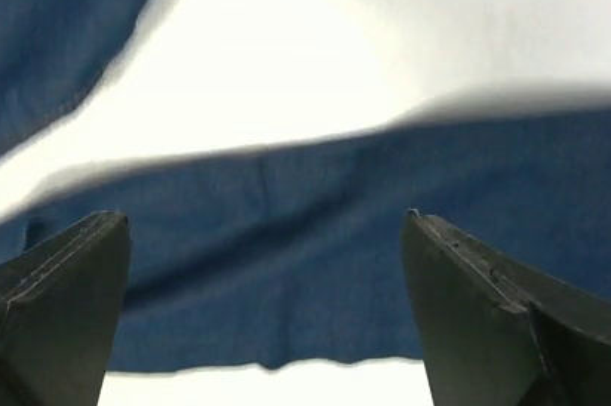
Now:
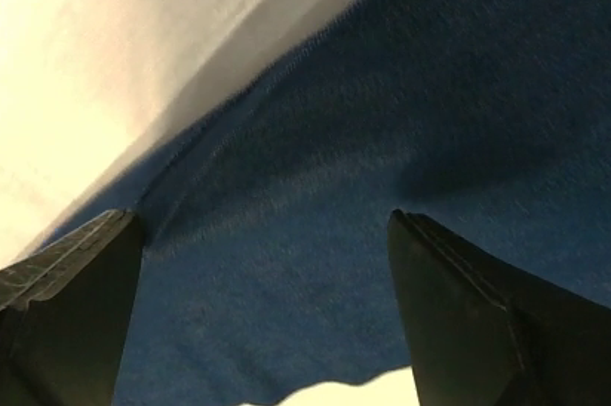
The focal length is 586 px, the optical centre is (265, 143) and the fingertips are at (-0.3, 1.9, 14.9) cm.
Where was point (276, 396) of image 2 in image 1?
[281, 361]
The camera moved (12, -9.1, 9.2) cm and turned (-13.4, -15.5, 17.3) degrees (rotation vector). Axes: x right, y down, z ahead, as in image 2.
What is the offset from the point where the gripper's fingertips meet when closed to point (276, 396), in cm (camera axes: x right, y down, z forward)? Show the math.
Same point in image 1: (281, 361)
Lens distortion: small
With the camera's turn undone = (281, 361) rotated by (13.4, 15.5, -17.3) degrees = (483, 186)
Shift in y = 186 - 396 = -210 px
Pixels from centre = 186 - 143 = 43 px
Depth = (focal length * move down - pixels from centre * move ahead) / shift = (586 * (-9.1) - 43 * 9.2) / (-210) = (-5332.6 - 395.6) / (-210) = -5728.2 / (-210) = 27.3 cm
Right of the camera = (x - centre x) * depth / focal length = (276 - 265) * 27.3 / 586 = 0.5 cm
Down from the camera = (y - centre y) * depth / focal length = (396 - 143) * 27.3 / 586 = 11.8 cm
Offset = (right, down, depth) - fingertips = (0.5, 11.8, 27.3) - (-0.3, 1.9, 14.9) = (0.8, 9.9, 12.4) cm
Is that point where the fingertips would close? no
